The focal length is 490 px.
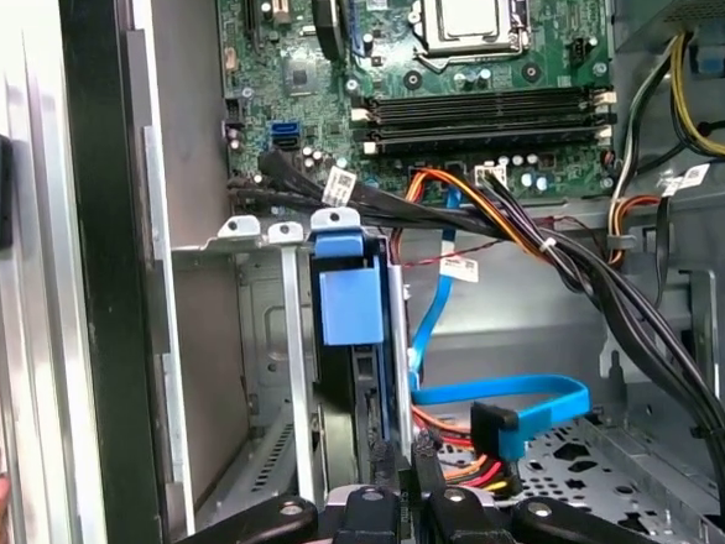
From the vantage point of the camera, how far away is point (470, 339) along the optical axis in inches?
13.03

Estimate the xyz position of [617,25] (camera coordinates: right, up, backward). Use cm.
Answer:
(16.3, 15.7, -30.5)

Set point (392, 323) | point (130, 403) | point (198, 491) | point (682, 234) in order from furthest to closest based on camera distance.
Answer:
point (682, 234) > point (198, 491) > point (392, 323) > point (130, 403)

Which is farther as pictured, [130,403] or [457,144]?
[457,144]

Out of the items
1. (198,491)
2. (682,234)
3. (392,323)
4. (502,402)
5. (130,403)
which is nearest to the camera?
(130,403)

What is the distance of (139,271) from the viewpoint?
15.9cm

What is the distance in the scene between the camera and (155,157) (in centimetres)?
16.3

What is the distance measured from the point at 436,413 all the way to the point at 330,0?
25.4 cm

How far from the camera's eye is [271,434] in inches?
11.72

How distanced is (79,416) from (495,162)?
32.9 centimetres

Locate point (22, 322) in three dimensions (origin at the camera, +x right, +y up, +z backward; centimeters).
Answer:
(-23.5, -3.5, -34.1)

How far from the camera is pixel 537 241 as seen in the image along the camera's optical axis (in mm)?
252

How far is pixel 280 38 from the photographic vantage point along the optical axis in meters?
0.31

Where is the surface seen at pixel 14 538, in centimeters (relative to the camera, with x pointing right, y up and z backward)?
(-24.4, -18.7, -34.7)

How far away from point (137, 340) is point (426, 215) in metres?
0.15

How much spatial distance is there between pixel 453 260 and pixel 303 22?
17.8 cm

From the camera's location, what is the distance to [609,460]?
266 mm

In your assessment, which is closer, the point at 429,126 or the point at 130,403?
the point at 130,403

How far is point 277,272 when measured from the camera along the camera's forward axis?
32.9 cm

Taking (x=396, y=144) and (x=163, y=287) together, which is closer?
(x=163, y=287)

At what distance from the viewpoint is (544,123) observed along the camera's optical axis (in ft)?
0.99

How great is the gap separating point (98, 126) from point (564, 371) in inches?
11.79

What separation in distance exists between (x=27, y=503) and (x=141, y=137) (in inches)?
12.75
